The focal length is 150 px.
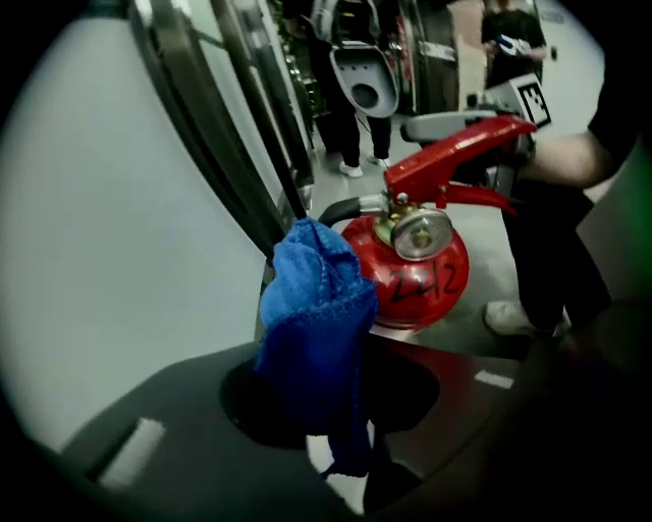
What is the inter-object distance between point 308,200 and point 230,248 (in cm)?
85.4

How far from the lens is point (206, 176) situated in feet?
0.69

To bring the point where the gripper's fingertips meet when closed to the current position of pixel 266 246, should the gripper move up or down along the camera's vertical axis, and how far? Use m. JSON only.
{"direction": "up", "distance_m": 0.086}

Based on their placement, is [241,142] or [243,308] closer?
[243,308]

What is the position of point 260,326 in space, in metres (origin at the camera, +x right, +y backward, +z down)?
(-0.144, -0.306, 0.149)

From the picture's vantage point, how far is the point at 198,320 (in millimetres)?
167

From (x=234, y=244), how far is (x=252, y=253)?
0.06 metres

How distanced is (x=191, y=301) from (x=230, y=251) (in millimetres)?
124

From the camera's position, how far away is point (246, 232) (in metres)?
0.32

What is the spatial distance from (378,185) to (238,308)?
3.491 ft

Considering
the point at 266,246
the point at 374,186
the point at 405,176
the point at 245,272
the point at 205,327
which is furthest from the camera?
the point at 374,186

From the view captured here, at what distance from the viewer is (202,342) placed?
16.2 cm

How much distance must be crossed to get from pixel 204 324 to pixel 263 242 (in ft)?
0.73

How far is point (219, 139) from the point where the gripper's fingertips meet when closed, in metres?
0.27

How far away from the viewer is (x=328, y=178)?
116.3 centimetres

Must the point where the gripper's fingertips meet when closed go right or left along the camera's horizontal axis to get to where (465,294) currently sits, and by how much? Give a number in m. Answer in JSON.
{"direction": "right", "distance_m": 0.459}

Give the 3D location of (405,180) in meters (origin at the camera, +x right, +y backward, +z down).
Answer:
(0.088, -0.146, -0.086)

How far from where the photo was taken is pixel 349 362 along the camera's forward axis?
0.229ft

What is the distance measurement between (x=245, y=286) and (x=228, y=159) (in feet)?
0.76

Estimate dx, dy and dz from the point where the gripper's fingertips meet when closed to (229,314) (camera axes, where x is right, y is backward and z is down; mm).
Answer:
(-172, -119, 41)

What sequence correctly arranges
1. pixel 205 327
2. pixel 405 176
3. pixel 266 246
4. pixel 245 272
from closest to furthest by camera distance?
pixel 405 176 < pixel 205 327 < pixel 245 272 < pixel 266 246

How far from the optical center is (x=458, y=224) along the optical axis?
0.52 metres

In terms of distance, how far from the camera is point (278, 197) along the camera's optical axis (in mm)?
565

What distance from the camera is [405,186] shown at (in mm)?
150

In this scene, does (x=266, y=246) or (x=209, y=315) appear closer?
(x=209, y=315)

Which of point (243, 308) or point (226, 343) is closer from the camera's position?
point (226, 343)

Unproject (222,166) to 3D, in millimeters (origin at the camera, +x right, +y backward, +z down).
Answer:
(-156, -185, -140)
